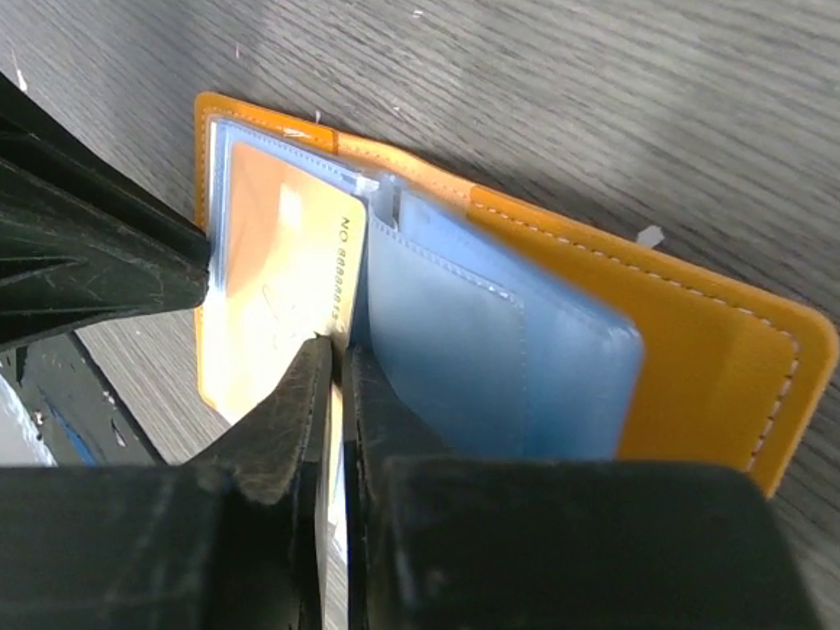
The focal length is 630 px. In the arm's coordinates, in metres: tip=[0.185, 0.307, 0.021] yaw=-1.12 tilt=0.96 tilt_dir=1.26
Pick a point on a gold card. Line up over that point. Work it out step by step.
Gold card: at (296, 222)
Spot straight below the gripper: (364, 344)
Error right in the picture ≈ -0.012 m
Error up in the picture ≈ 0.031 m
Picture right, in the arm's axes = (cos(yaw), sin(yaw)) = (cos(-1.12), sin(-1.12)) = (0.436, -0.900)
Picture up, in the arm's axes = (-sin(yaw), cos(yaw)) = (0.900, 0.436)
Move = error right × picture right + error up × picture up = -0.012 × (0.436, -0.900) + 0.031 × (0.900, 0.436) = (0.023, 0.024) m
New position = tip + move = (0.185, 0.307) + (0.023, 0.024) = (0.208, 0.331) m
Distance to move = √(0.023² + 0.024²) = 0.033 m
Lined up before moving (within 0.02 m)? 0.033 ≥ 0.02, so no
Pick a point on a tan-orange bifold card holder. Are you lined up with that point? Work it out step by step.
Tan-orange bifold card holder: at (740, 347)
Spot straight below the gripper: (364, 344)
Error right in the picture ≈ 0.081 m
Error up in the picture ≈ 0.025 m
Picture right, in the arm's axes = (cos(yaw), sin(yaw)) = (cos(-1.12), sin(-1.12)) = (0.436, -0.900)
Picture up, in the arm's axes = (-sin(yaw), cos(yaw)) = (0.900, 0.436)
Move = error right × picture right + error up × picture up = 0.081 × (0.436, -0.900) + 0.025 × (0.900, 0.436) = (0.058, -0.062) m
New position = tip + move = (0.185, 0.307) + (0.058, -0.062) = (0.243, 0.245) m
Distance to move = √(0.058² + (-0.062)²) = 0.085 m
Lined up (within 0.02 m)? 0.085 ≥ 0.02, so no
